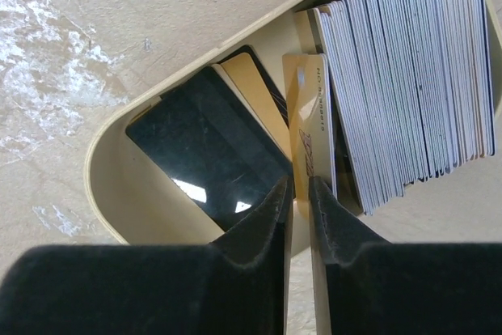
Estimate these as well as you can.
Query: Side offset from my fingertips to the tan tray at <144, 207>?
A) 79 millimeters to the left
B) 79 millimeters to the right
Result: A
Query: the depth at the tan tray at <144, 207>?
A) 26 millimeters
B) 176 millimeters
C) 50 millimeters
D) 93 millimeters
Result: B
